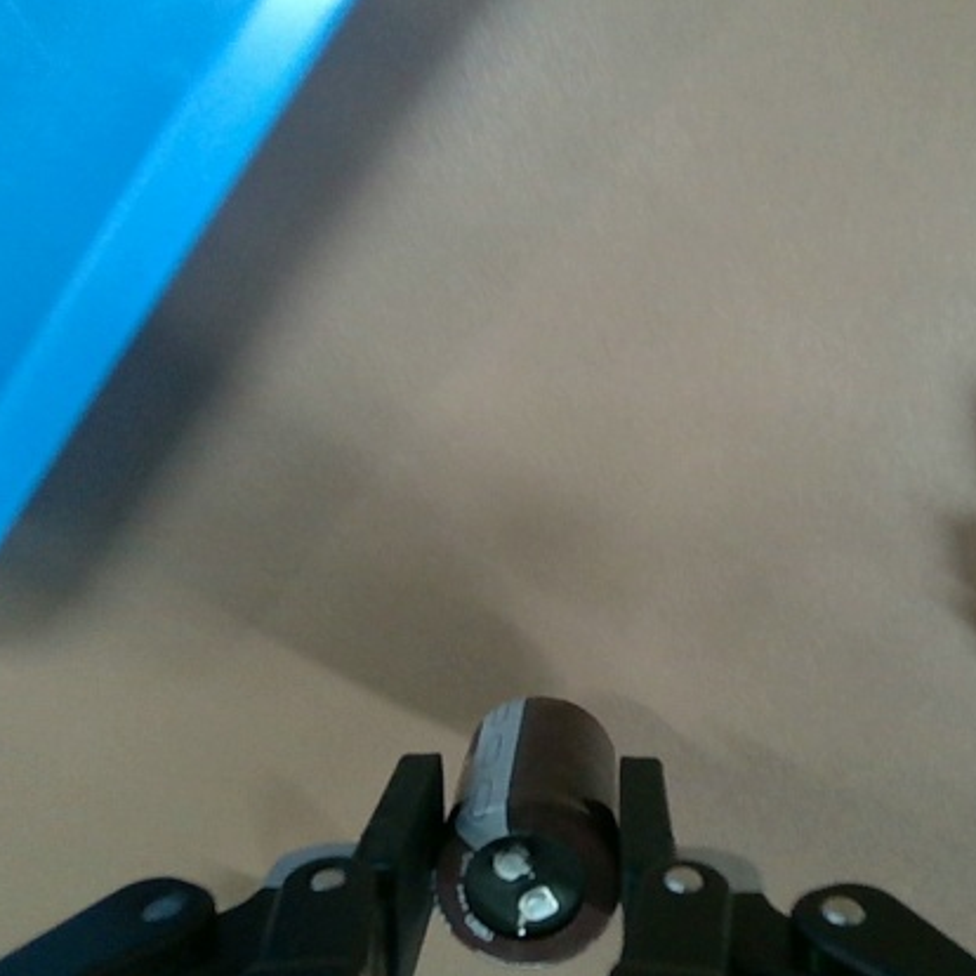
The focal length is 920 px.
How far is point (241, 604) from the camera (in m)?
0.21
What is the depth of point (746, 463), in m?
0.19
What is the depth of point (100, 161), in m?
0.18
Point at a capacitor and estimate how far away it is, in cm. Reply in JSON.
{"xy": [526, 875], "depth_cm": 14.3}
